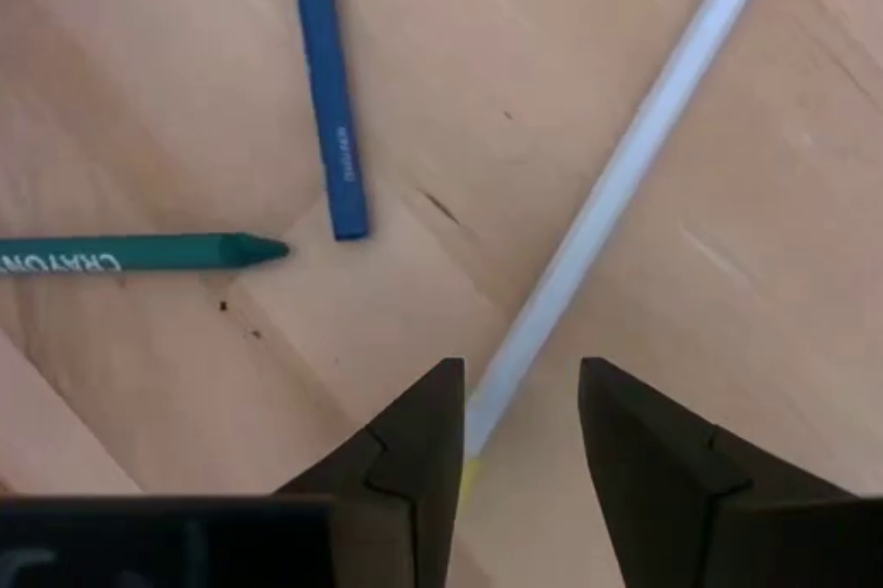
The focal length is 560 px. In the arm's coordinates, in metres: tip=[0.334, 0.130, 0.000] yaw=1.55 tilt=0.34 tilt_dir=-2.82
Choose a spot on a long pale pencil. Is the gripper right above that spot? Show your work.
Long pale pencil: pixel (665, 101)
Spot straight below the gripper: (532, 369)
Gap right in the picture ≈ 0.027 m
Gap up in the picture ≈ 0.057 m
Picture right, in the arm's axes = (cos(yaw), sin(yaw)) = (cos(1.55), sin(1.55)) = (0.021, 1.000)
Picture up, in the arm's axes = (-sin(yaw), cos(yaw)) = (-1.000, 0.021)
Move = gap right × picture right + gap up × picture up = 0.027 × (0.021, 1.000) + 0.057 × (-1.000, 0.021) = (-0.056, 0.028) m
Target = tip + move = (0.334, 0.130) + (-0.056, 0.028) = (0.278, 0.158) m
Length of the move = √((-0.056)² + 0.028²) = 0.063 m
Lined up (within 0.02 m)? 0.063 ≥ 0.02, so no
